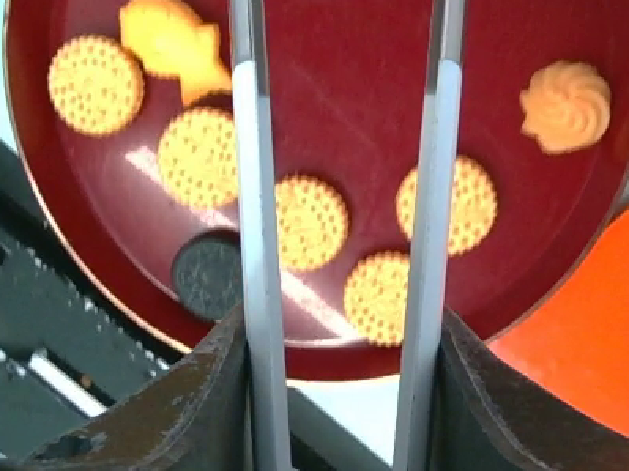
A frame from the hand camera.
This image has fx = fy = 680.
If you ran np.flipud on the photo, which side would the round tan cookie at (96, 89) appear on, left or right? left
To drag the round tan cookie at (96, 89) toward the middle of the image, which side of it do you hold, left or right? right
